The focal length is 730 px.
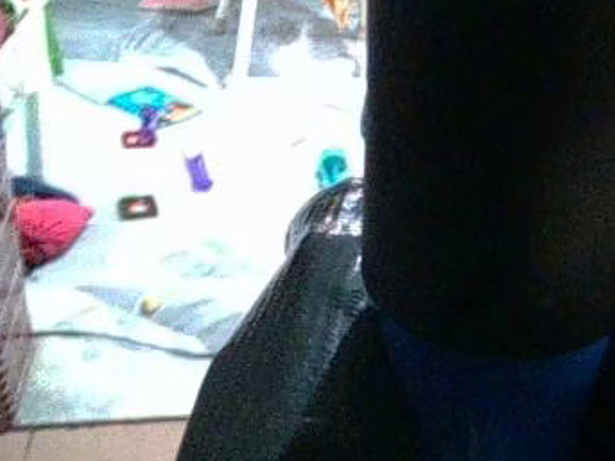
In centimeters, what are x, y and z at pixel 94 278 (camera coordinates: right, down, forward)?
(-38.5, 8.5, 139.3)

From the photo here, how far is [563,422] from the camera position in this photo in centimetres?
6.4

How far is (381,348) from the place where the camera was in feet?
0.210

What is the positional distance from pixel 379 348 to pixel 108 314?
1306mm

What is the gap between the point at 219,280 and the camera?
4.632 ft

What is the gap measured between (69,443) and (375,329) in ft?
3.690

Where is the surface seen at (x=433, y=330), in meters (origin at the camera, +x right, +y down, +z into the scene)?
(0.011, 0.008, 0.060)

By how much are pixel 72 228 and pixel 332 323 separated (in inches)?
57.12

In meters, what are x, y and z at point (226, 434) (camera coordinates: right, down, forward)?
(-0.006, 0.016, 0.060)

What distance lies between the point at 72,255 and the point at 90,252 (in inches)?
1.28

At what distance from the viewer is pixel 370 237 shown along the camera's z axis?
63 mm

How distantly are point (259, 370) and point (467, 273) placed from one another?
19 millimetres

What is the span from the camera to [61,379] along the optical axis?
1.193 m

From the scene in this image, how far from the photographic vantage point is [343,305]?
6.5cm

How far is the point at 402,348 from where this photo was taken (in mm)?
63

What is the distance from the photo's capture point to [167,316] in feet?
4.336

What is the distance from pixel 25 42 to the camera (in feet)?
4.196
